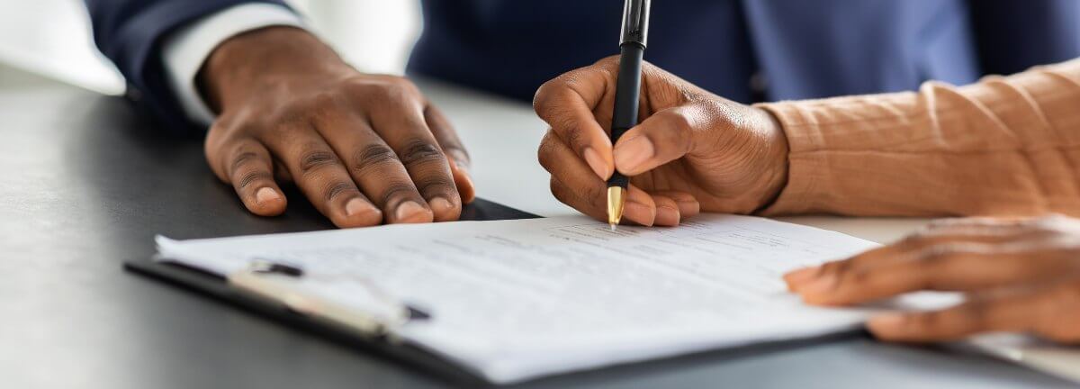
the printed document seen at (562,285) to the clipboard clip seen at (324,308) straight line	0.11 metres
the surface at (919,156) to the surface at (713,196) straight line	0.15 metres
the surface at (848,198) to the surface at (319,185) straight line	0.33 metres
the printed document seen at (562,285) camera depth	0.67 metres
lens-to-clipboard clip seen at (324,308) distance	0.62 metres
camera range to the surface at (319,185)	0.86 metres
